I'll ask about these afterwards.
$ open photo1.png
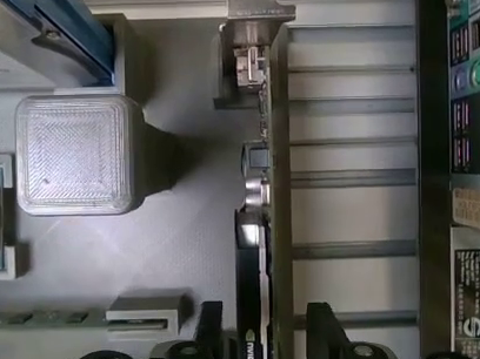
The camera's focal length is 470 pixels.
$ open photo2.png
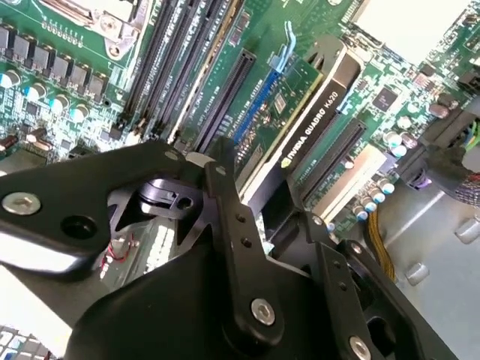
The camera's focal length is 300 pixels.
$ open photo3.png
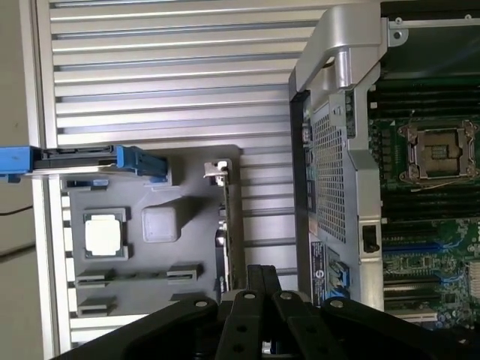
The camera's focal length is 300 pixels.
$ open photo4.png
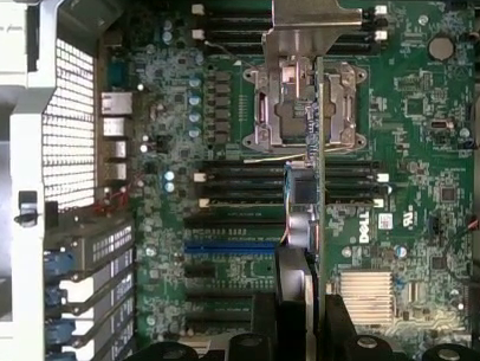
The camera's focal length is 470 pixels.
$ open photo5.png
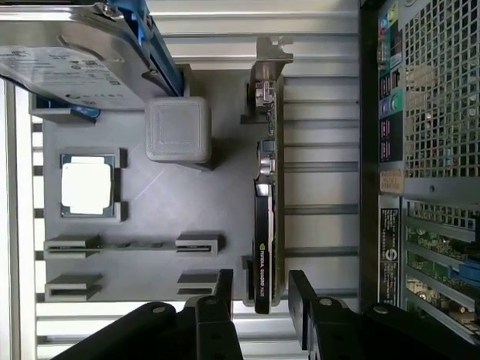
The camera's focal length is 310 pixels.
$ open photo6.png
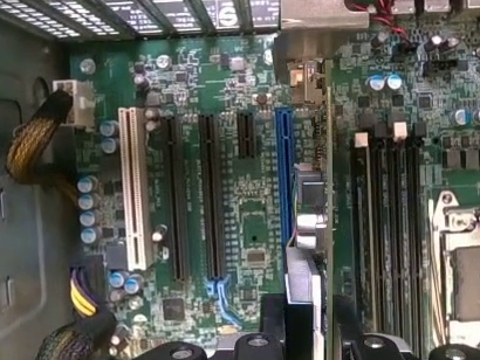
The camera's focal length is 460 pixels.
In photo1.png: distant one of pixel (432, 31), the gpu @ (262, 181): pixel (432, 31)
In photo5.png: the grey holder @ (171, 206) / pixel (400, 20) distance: 9.2 inches
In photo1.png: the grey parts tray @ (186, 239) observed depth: 9.8 inches
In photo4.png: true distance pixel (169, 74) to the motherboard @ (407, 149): 8.2 inches
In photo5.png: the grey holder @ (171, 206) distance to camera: 10.8 inches
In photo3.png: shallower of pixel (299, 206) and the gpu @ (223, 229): the gpu @ (223, 229)
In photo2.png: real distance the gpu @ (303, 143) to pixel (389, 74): 3.7 inches
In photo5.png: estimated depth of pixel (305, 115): 11.0 inches
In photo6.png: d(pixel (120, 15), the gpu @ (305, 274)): 5.6 inches
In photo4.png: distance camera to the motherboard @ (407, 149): 15.1 inches
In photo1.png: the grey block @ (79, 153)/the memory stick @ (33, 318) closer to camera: the grey block
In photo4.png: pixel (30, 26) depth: 10.2 inches
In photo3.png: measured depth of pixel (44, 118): 15.0 inches
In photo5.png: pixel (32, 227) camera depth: 11.1 inches
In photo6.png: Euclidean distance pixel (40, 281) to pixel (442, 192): 8.4 inches
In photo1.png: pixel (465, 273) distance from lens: 9.3 inches
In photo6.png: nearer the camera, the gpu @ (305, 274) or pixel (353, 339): pixel (353, 339)
